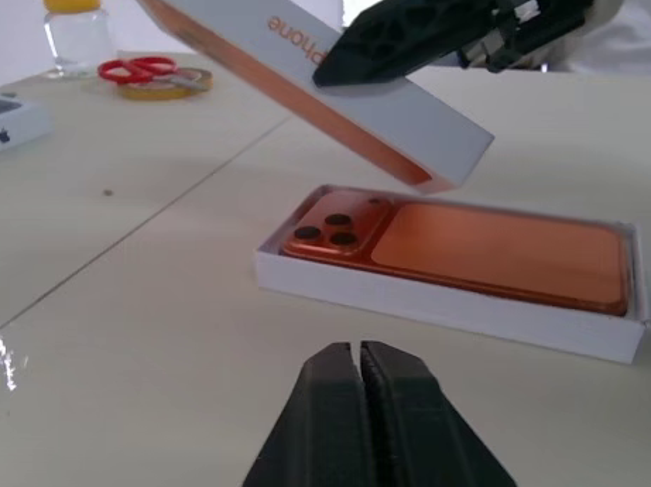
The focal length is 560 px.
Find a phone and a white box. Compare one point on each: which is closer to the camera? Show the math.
Phone: at (562, 249), depth: about 26.4 cm
White box: at (588, 333), depth: about 22.8 cm
Comparison: 22.8 < 26.4
Closer to the camera: white box
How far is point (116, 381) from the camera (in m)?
0.232
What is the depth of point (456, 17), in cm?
22.6
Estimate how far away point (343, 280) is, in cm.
26.5
